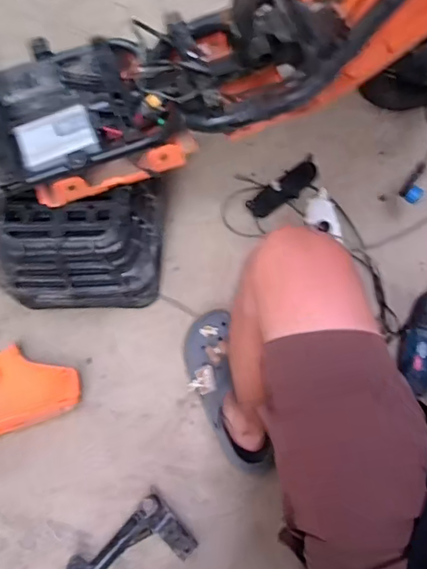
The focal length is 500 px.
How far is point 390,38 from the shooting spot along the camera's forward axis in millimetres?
699

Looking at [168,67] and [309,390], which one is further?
[168,67]

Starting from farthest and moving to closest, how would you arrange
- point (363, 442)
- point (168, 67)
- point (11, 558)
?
point (11, 558) → point (168, 67) → point (363, 442)

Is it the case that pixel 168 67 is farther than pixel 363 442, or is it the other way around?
pixel 168 67

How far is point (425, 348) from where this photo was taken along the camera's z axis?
0.837 meters

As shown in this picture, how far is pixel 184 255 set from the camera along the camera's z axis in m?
0.916

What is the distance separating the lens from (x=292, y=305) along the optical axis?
474 millimetres

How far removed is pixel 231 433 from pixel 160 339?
211 mm

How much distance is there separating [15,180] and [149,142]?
0.190 m

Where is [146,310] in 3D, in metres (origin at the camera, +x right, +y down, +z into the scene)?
(-0.122, 0.047, 0.909)

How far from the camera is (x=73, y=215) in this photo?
744 millimetres

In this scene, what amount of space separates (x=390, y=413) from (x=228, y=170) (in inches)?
25.58

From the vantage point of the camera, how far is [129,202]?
2.520 feet

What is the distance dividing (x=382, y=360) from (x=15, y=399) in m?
0.626

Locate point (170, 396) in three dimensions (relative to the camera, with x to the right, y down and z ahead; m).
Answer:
(-0.077, 0.196, 0.879)

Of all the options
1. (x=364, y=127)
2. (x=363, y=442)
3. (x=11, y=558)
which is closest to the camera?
(x=363, y=442)

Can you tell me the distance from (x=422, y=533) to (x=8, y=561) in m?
0.669

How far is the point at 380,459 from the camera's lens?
441mm

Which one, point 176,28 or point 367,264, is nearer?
point 176,28

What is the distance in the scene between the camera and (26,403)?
2.721 feet

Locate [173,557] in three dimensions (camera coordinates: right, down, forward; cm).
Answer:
(-6.2, 42.4, 77.9)

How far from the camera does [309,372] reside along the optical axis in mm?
471

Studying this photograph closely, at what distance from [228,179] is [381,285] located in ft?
1.157
